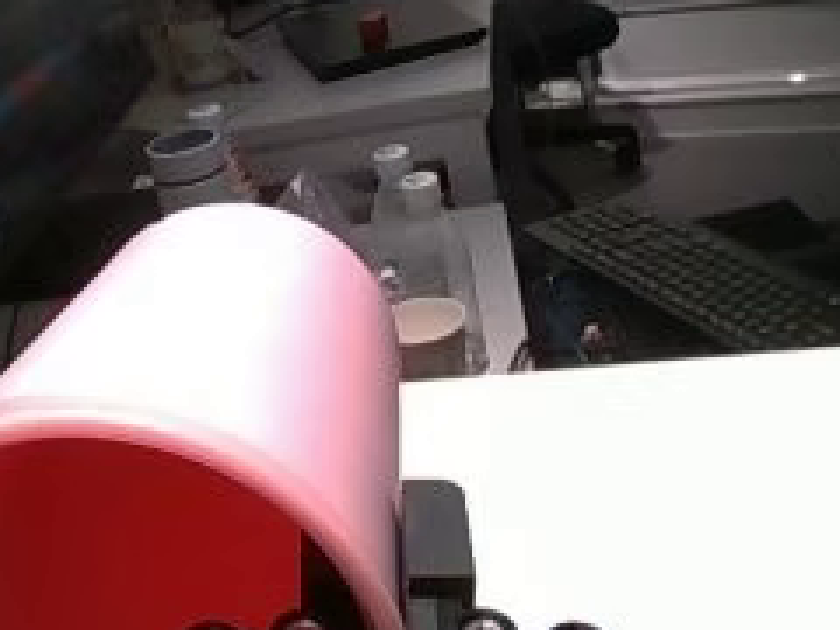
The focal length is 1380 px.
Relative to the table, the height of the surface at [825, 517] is 0.000 m.
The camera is 0.360 m above the table.
